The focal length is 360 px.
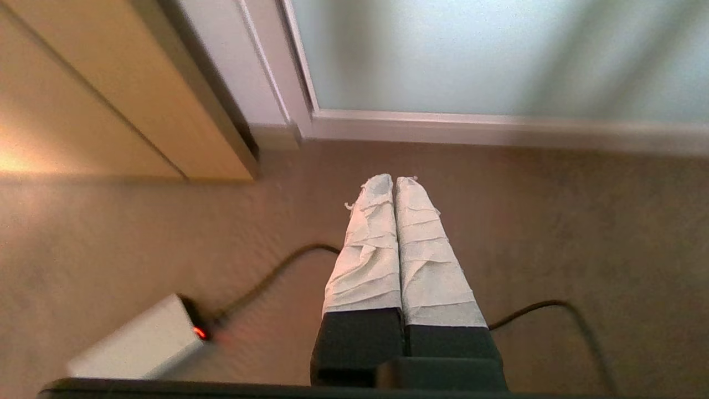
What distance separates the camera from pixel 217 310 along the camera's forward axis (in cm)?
67.8

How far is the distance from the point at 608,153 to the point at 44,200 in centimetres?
125.4

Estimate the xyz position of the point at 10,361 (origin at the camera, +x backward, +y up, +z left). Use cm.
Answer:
(-66.2, -29.4, 64.6)

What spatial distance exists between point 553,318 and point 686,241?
313 millimetres

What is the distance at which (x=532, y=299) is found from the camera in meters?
0.659

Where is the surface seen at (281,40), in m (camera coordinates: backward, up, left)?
(-0.567, 0.259, 0.120)

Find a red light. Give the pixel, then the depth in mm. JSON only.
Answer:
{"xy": [200, 333], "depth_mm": 629}

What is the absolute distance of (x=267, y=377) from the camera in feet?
2.061

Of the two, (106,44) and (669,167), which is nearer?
(106,44)

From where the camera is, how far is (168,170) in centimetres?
74.3

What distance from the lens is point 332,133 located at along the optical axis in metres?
0.804

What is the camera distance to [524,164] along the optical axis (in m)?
0.771

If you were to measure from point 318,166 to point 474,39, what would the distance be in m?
0.395

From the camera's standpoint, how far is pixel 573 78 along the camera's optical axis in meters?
0.613

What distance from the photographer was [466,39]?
1.851 ft

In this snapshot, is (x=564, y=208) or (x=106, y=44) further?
(x=564, y=208)

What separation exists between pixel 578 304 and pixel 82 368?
87.4 centimetres

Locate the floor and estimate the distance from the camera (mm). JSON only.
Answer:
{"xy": [581, 233], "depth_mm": 705}
